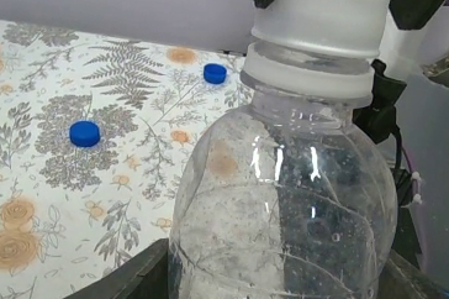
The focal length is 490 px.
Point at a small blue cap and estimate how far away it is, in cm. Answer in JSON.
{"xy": [85, 134], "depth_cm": 50.0}
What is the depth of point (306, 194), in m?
0.108
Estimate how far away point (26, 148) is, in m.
0.482
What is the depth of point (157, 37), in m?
0.720
